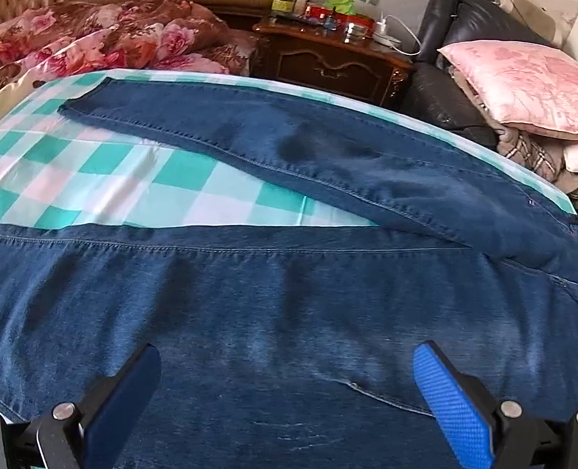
[INFO] the jeans at pixel (239,310) depth value: 21.9 cm
[INFO] the spot at pixel (448,49) depth value: 84.0 cm
[INFO] the spot at pixel (230,176) depth value: 31.9 cm
[INFO] the spot at pixel (66,317) depth value: 19.0 cm
[INFO] the spot at pixel (115,98) depth value: 41.6 cm
[INFO] the spot at pixel (433,146) depth value: 43.3 cm
